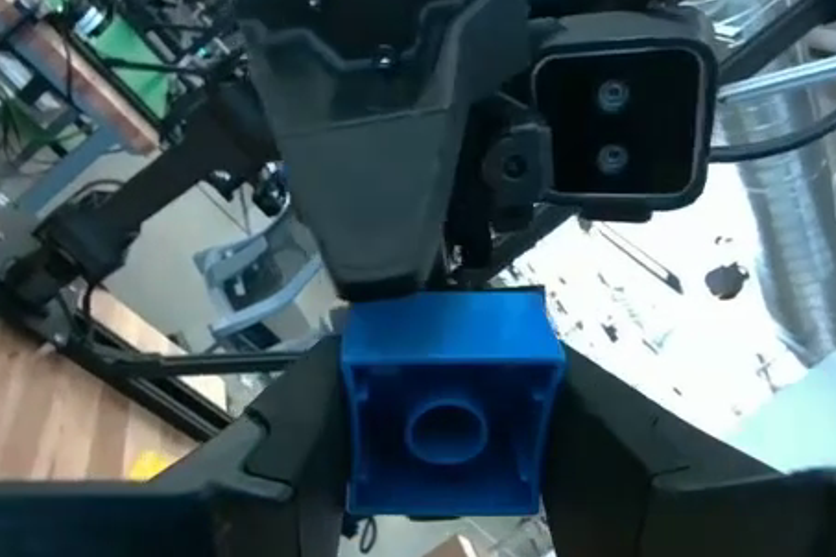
the blue block at 451,362 broader than 0.07 m
Yes or no?
Answer:
No
